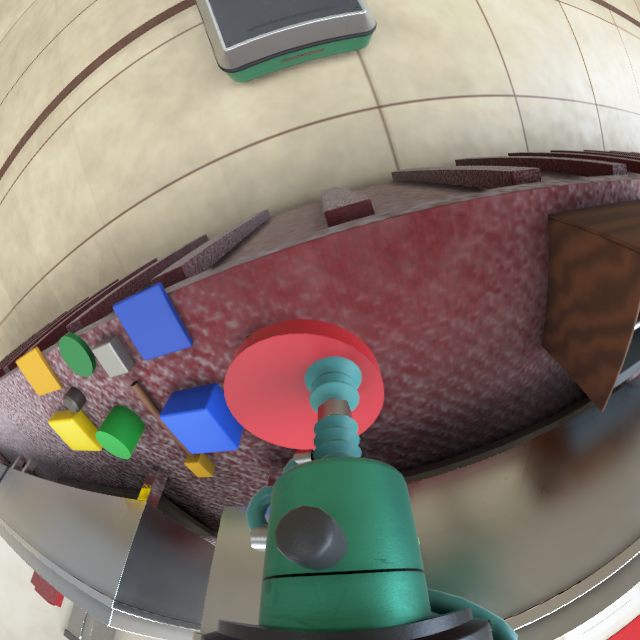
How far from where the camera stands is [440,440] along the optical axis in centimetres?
39.5

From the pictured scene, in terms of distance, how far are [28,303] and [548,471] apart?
7.498ft

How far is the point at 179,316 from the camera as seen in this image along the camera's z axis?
289mm

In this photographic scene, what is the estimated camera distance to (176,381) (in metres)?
0.335

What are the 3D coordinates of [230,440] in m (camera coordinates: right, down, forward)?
(-0.111, 0.149, 0.317)

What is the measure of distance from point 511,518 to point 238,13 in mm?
1144

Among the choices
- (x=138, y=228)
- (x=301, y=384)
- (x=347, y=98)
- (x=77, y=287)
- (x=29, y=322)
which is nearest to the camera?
(x=301, y=384)

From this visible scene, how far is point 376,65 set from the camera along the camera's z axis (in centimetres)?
68.3

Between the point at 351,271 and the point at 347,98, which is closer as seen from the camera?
the point at 351,271

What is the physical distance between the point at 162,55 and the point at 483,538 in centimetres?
150.1

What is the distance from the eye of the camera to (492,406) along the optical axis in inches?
14.28

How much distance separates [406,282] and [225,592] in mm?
401

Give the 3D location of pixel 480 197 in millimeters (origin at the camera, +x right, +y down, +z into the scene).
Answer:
(157, -120, 228)

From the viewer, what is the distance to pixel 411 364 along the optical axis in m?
0.320

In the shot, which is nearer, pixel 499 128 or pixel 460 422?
pixel 460 422

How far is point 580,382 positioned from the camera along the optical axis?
22.7cm

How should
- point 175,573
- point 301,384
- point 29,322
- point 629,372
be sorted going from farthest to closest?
point 29,322
point 175,573
point 629,372
point 301,384

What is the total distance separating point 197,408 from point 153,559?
31.2 centimetres

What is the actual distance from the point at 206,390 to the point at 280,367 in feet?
0.807

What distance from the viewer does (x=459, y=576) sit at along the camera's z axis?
163mm

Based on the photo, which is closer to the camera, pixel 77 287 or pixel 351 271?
pixel 351 271

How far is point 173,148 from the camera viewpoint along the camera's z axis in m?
0.814

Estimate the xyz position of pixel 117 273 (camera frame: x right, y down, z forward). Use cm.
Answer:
(-91.6, -21.0, 104.1)
